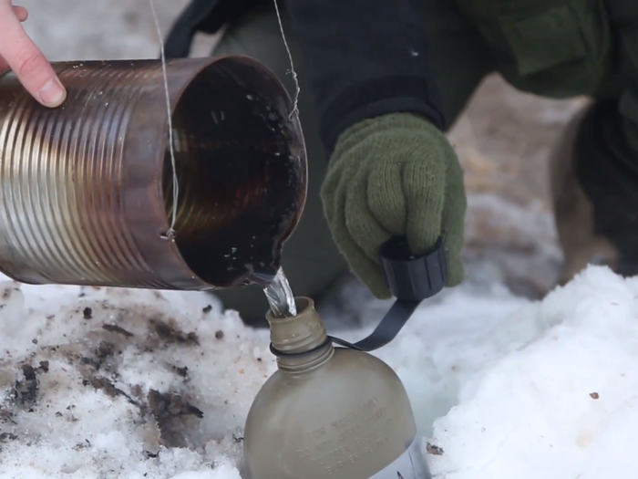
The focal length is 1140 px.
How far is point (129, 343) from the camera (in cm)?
79.3
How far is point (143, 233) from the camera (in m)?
0.64
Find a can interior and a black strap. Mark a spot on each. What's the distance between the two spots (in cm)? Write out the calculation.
Can interior: at (233, 174), depth ≈ 75.5 cm
Black strap: at (404, 287), depth ≈ 76.5 cm
Gap across the image ≈ 13.7 cm
Depth gap = 76.5 - 75.5 = 1.0 cm
Distance = sqrt(gap across the image^2 + depth gap^2) = sqrt(13.7^2 + 1.0^2) = 13.7 cm
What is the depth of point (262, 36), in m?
0.99
